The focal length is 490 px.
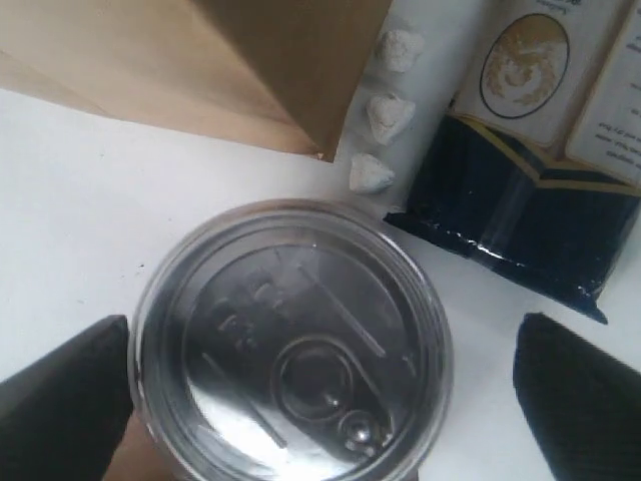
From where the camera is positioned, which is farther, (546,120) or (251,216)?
(546,120)

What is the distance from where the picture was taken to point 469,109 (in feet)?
0.686

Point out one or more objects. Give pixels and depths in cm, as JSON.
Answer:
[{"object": "long navy packet", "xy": [511, 200], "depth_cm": 20.2}, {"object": "dark pull-tab can", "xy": [289, 351], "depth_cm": 11.8}]

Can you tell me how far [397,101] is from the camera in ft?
0.733

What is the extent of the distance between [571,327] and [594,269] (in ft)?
0.128

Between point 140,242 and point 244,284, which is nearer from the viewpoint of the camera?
point 244,284

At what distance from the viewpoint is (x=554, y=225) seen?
0.658 feet

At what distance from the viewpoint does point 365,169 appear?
227 mm

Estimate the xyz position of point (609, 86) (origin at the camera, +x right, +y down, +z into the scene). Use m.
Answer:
(0.114, -0.052, 0.197)

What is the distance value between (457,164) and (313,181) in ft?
0.218

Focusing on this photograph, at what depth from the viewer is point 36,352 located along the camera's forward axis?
0.249 meters

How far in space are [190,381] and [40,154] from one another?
7.18 inches

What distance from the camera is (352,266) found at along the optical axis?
0.116 meters

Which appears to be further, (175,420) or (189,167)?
(189,167)

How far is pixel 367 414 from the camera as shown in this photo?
0.118 metres

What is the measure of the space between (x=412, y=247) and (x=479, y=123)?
0.207 ft

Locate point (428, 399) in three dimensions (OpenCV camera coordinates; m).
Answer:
(0.026, 0.043, 0.117)

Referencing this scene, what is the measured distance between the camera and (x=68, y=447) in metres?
0.091
